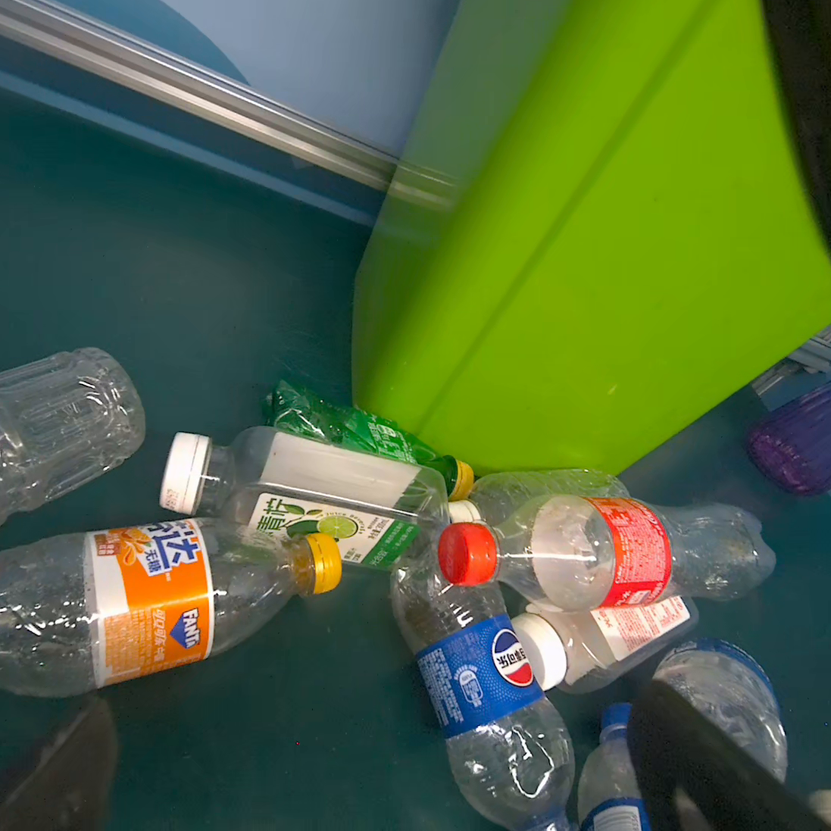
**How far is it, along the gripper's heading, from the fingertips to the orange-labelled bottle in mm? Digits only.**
93

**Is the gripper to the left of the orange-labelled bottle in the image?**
no

